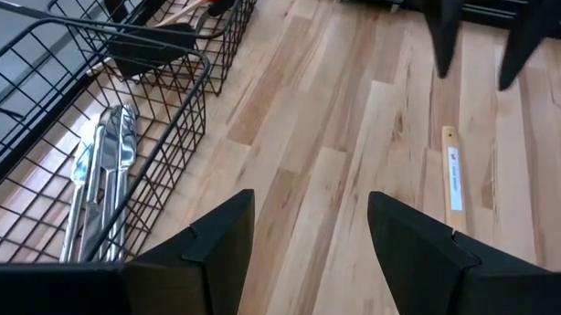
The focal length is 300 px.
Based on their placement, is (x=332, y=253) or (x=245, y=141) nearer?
(x=332, y=253)

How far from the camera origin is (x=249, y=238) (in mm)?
98

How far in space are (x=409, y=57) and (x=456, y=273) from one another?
501 millimetres

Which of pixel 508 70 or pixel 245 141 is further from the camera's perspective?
pixel 245 141

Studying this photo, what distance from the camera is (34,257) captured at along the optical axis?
32.5 centimetres

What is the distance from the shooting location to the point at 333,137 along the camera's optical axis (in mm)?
405

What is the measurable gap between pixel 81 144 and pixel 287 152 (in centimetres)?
27.3

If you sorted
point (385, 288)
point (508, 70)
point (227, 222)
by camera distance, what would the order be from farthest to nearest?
point (385, 288) → point (508, 70) → point (227, 222)

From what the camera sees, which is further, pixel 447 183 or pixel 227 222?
pixel 447 183

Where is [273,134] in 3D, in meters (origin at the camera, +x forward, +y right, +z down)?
(0.407, -0.009, -0.031)

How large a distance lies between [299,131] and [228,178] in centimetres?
11.6

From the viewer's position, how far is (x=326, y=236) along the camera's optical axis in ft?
1.100

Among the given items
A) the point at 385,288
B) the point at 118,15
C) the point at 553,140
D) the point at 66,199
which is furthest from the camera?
the point at 118,15

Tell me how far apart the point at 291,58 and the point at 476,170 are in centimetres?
31.6

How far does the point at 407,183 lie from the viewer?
36.8cm

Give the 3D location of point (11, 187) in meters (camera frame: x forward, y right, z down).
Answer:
(0.365, -0.330, 0.037)

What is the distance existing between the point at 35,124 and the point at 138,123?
5.10 inches

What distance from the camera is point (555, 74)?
463mm

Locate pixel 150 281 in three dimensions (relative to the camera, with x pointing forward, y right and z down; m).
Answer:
(0.039, -0.017, 0.017)

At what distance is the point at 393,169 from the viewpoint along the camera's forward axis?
14.90 inches

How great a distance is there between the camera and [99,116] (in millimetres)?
418

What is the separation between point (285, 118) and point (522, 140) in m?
0.330

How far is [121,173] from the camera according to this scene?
368mm
